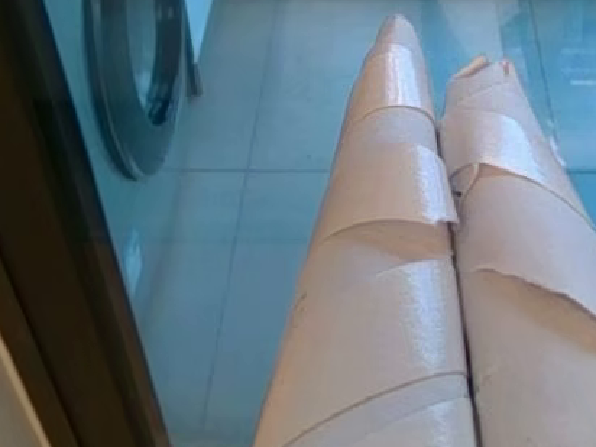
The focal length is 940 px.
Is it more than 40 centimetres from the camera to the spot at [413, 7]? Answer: Yes.
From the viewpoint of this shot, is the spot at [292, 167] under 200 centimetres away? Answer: Yes.
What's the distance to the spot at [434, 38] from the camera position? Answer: 75.6 centimetres.
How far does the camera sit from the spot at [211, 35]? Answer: 77.8 centimetres.
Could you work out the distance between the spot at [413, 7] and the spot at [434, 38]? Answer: 3.3 centimetres.
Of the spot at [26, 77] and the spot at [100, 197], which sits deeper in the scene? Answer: The spot at [100, 197].
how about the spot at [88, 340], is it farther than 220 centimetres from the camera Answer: No.
